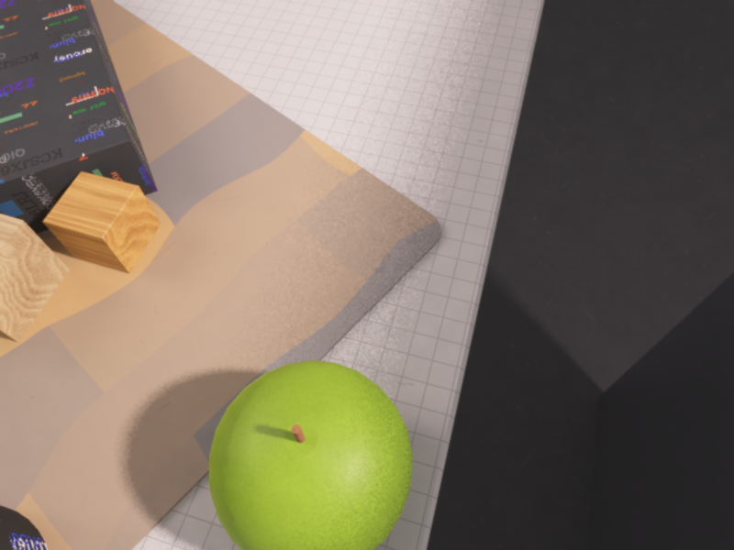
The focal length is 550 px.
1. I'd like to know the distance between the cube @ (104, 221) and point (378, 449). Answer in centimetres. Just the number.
15.5
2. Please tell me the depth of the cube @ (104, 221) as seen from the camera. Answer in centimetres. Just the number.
23.2
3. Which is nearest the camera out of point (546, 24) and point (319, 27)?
point (319, 27)
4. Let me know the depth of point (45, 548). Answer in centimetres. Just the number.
18.8
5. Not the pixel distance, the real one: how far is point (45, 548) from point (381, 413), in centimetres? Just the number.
12.8
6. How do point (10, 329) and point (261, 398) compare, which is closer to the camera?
point (261, 398)
